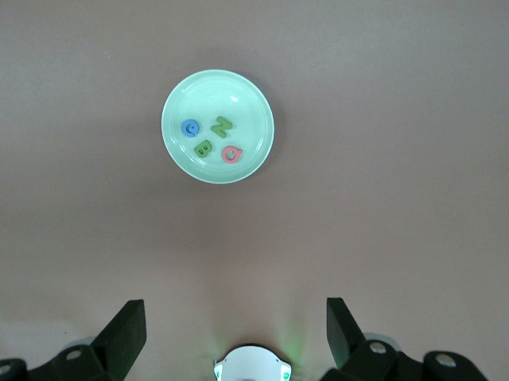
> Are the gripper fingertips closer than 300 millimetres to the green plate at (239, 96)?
no
